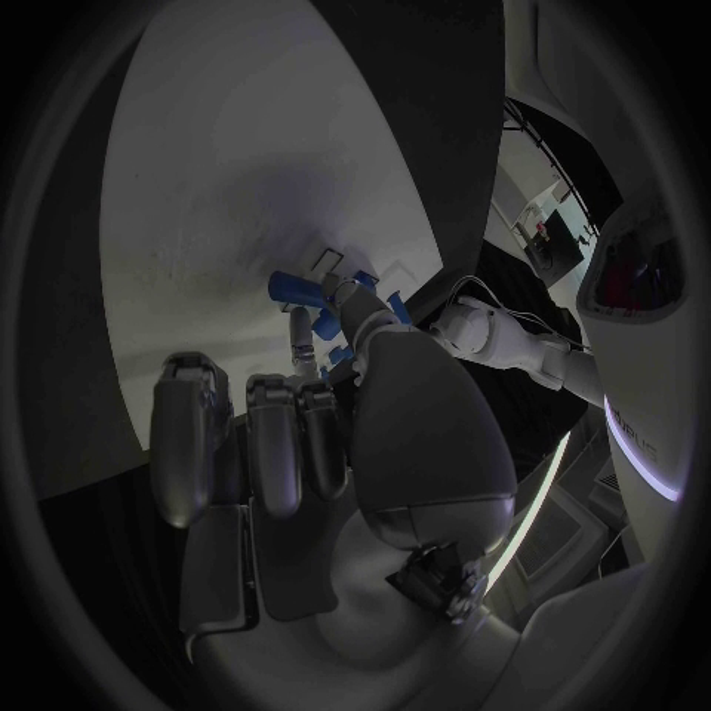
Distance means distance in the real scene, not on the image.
measured distance pixel <437, 221> to pixel <412, 254>: 4.4 centimeters.
pixel <203, 319> z distance from camera: 11.4 centimeters.
pixel <462, 252> camera distance: 33.5 centimeters.
depth to pixel <458, 227>: 23.1 centimeters.
pixel <516, 430> camera distance: 98.8 centimeters.
excess range of pixel <412, 254> relative to pixel <437, 221>: 3.0 centimeters.
depth to pixel <322, 242>: 12.8 centimeters.
distance between pixel <516, 430> and pixel <458, 227>: 129.8 centimeters.
